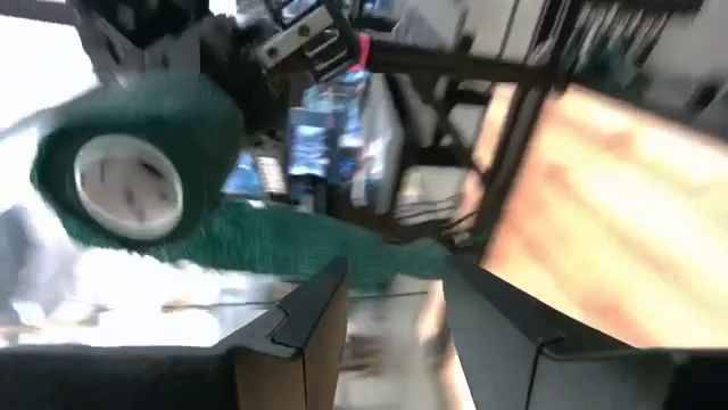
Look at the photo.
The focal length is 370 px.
Comparing the point at (648, 137) with the point at (328, 336), the object at greater depth is the point at (648, 137).
As far as I can tell, the point at (626, 254) is 43.3 cm from the camera.
The camera's distance to the point at (110, 319) comes out to 299.1 cm.
The estimated depth of the point at (587, 244) from the camera is 49.5 cm.
As far as I can tell, the point at (529, 196) is 63.5 cm from the camera.
The camera's distance to the point at (639, 55) comes out to 57.4 cm.
